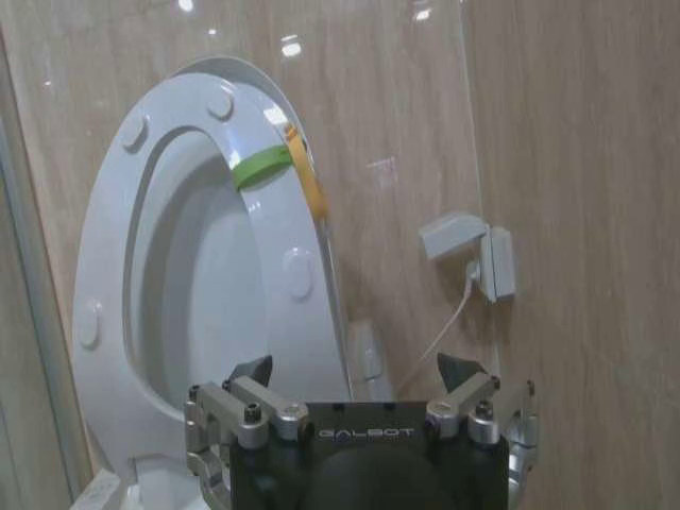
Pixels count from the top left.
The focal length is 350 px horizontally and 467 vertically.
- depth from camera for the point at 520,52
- About 52.8 centimeters from the camera.
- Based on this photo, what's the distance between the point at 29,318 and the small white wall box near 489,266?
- Around 109.4 centimeters, point to point.
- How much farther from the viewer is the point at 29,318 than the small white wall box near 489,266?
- Roughly 21.1 centimeters.
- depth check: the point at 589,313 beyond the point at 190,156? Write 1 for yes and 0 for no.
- 0
